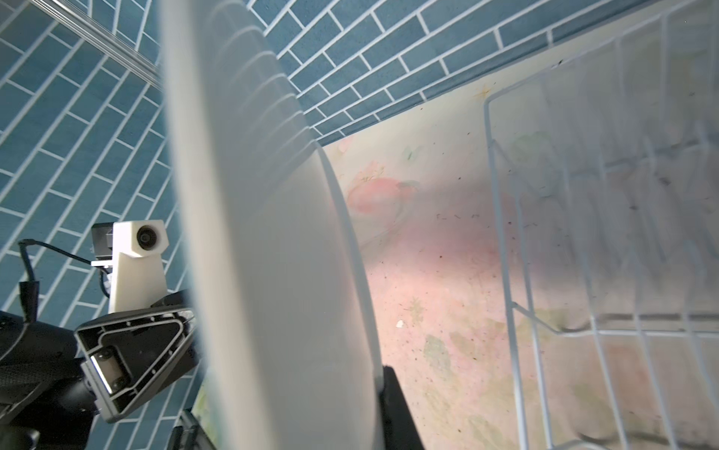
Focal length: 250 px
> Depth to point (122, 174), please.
60.9 cm from the camera.
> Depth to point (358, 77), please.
53.4 cm from the camera.
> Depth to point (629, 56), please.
30.2 cm from the camera.
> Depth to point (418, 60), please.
47.3 cm from the camera.
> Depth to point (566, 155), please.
30.7 cm from the camera.
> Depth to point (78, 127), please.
56.1 cm from the camera.
